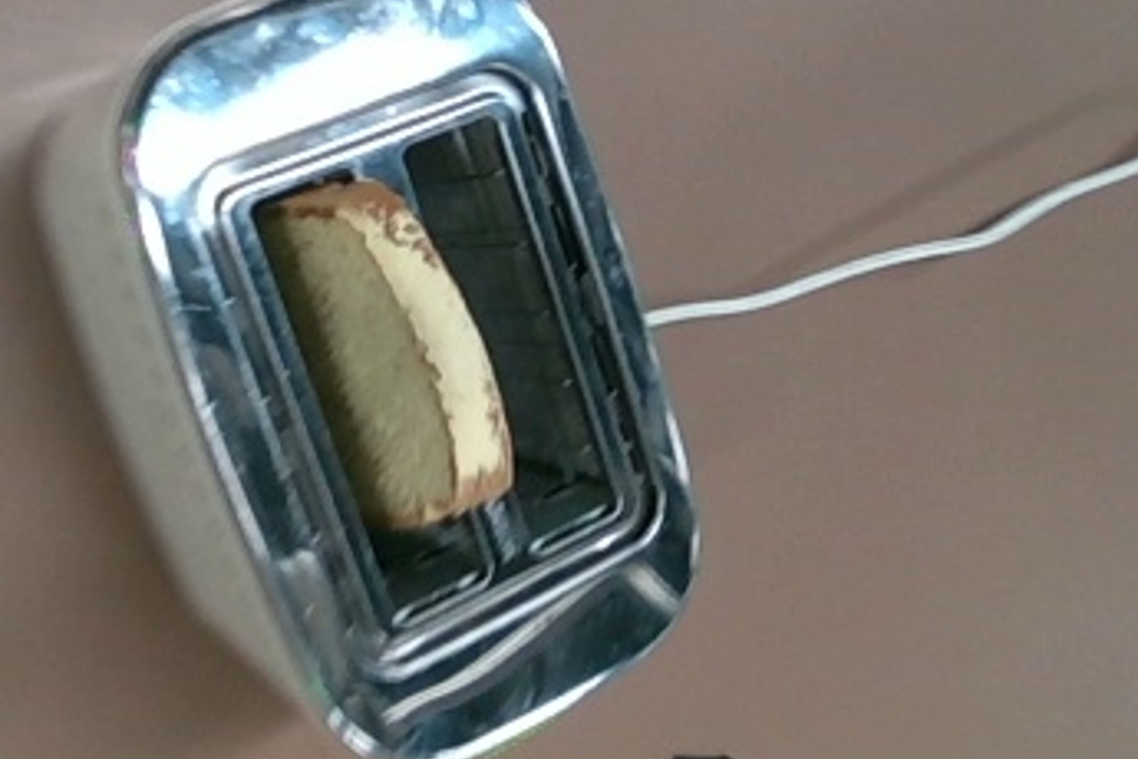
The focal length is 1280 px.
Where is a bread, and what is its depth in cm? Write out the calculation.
Location: (390, 348)
Opposite edges: (334, 182), (453, 515)
Apparent span = sqrt((453 - 334)^2 + (515 - 182)^2) = 354 px
Actual span: about 10.3 cm
Depth = focal length * actual span / apparent span = 1280 * 10.3 / 354 = 37.2 cm
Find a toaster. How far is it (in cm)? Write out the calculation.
Location: (186, 404)
Opposite edges: (219, 8), (560, 716)
Apparent span = sqrt((560 - 219)^2 + (716 - 8)^2) = 786 px
Actual span: about 25.2 cm
Depth = focal length * actual span / apparent span = 1280 * 25.2 / 786 = 41.0 cm
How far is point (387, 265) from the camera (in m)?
0.356
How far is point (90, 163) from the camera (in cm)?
39.0
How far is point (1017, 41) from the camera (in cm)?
74.4
